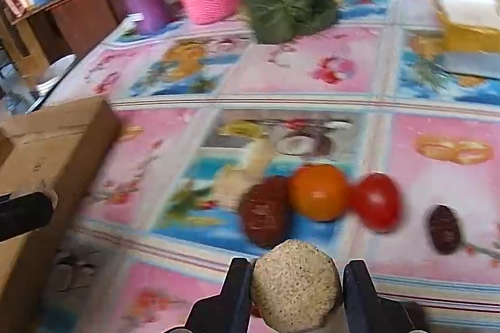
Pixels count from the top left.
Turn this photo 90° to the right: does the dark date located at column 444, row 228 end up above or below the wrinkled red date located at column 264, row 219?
below
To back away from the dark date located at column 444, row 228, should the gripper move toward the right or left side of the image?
left
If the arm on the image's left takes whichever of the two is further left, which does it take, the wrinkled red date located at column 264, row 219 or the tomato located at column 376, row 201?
the wrinkled red date
